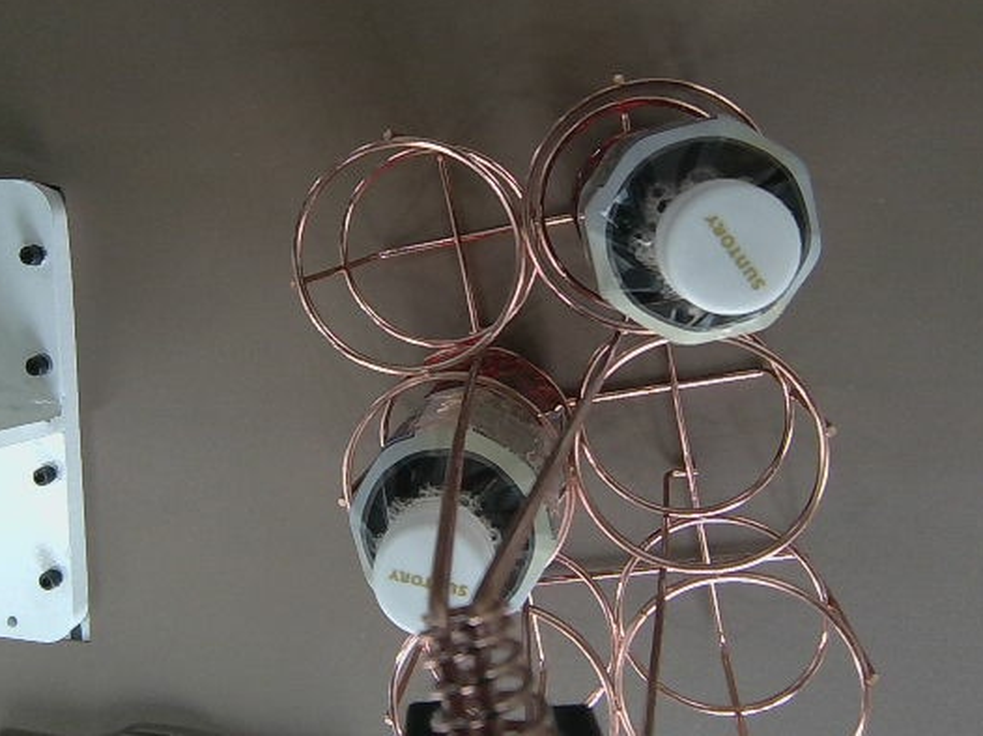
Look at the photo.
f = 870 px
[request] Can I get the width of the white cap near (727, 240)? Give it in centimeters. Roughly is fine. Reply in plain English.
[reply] The width across the white cap near (727, 240) works out to 3cm.
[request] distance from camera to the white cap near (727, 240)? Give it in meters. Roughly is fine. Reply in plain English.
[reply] The distance between the lens and the white cap near (727, 240) is 0.19m.
